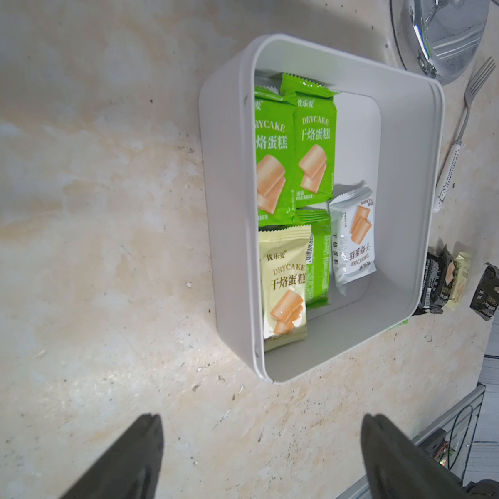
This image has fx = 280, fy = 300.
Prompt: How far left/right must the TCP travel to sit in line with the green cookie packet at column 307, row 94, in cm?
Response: Right by 3.7 cm

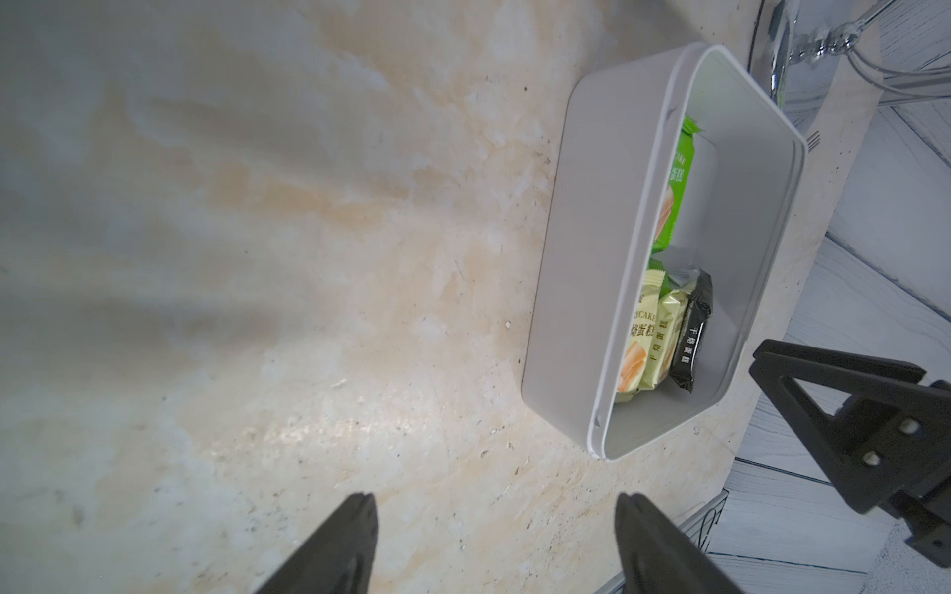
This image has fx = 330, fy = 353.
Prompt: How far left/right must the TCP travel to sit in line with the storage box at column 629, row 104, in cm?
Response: Right by 6.1 cm

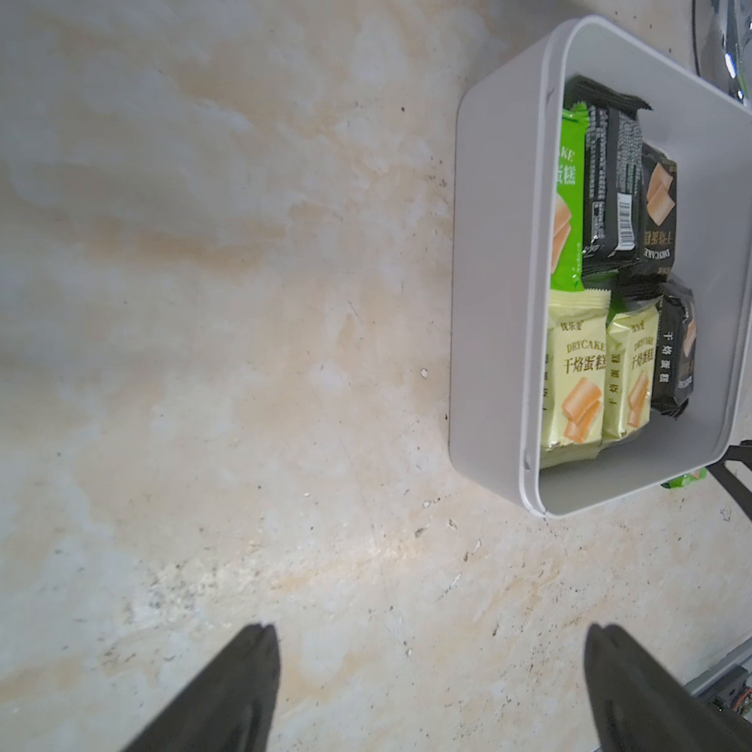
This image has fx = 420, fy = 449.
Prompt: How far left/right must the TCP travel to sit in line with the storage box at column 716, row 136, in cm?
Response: Right by 17.0 cm

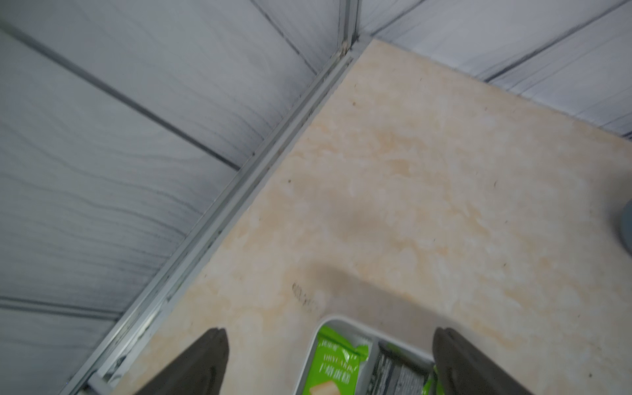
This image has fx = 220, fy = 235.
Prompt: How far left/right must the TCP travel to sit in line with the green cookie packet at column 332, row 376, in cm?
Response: Right by 1.0 cm

